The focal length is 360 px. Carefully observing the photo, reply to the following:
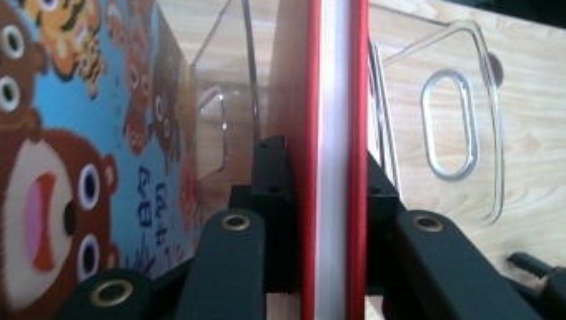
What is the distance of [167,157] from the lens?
0.182 m

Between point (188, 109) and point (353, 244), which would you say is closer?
point (353, 244)

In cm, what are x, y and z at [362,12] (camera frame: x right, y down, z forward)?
(1.7, -3.1, 7.7)

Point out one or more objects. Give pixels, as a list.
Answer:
- clear acrylic rack (451,119)

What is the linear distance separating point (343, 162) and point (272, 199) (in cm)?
1.8

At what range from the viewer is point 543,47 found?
55.7cm

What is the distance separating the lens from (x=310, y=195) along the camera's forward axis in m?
0.073

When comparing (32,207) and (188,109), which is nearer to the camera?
(32,207)

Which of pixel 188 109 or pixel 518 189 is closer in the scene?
pixel 188 109

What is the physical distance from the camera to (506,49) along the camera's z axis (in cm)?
51.5

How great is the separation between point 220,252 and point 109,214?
0.057 m

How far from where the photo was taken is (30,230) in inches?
2.65

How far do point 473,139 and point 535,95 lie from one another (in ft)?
1.229

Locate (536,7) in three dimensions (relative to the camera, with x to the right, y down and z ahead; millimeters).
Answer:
(974, -585, 1413)

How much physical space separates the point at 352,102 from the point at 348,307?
42 mm

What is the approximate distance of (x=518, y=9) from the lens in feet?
4.887

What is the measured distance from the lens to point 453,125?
440mm

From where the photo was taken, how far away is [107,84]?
110 mm
